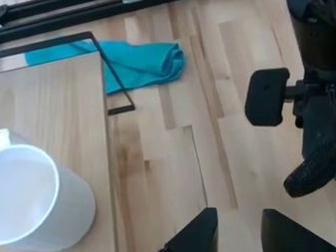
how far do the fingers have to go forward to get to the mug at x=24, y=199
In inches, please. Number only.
7.2
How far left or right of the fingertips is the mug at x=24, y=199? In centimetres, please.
left by 19.0
